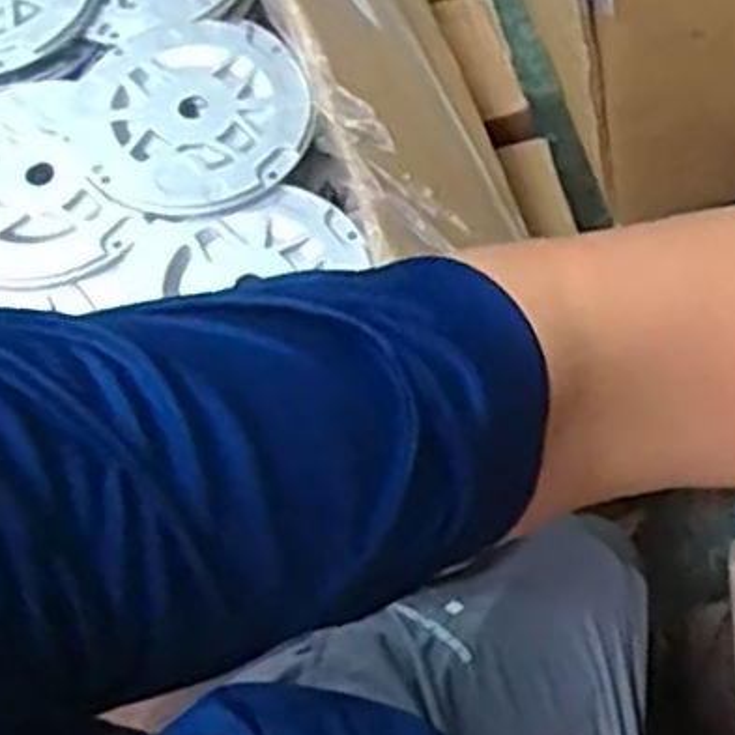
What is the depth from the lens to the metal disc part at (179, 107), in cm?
73.8
